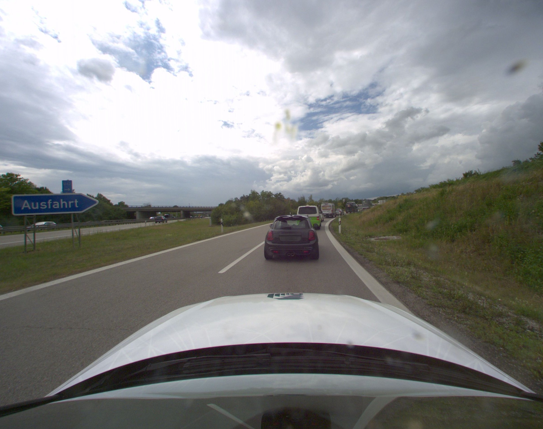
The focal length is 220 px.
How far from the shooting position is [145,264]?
689 cm

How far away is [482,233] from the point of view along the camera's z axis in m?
7.01

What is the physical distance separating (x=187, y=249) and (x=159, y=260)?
6.57 ft

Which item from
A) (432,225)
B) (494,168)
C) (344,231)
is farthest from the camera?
(494,168)

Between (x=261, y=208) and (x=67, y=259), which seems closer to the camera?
(x=67, y=259)

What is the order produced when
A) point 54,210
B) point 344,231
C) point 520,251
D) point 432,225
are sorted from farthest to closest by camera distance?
point 344,231, point 54,210, point 432,225, point 520,251

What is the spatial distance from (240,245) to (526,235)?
9898 mm

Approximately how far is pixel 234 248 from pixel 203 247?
4.75ft

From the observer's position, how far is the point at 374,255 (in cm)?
666

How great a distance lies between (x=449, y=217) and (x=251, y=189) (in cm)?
4967

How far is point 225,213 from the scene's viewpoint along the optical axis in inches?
1560

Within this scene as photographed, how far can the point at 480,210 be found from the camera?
843 centimetres

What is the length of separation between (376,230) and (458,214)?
5.30 meters

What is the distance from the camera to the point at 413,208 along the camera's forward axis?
564 inches

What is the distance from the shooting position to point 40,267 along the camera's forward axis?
7.16 m

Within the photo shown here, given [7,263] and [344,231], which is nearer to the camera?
[7,263]

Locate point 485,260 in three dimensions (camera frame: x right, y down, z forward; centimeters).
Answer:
(627, 134, 607)

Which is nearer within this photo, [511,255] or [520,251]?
[520,251]

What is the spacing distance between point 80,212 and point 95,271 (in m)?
7.40

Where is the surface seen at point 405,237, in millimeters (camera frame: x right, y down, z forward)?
(6312, 1073, 9903)

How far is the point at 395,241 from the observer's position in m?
9.61

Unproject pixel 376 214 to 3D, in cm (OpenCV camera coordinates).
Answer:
(1116, 2, 2252)

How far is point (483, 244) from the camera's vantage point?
22.0 ft
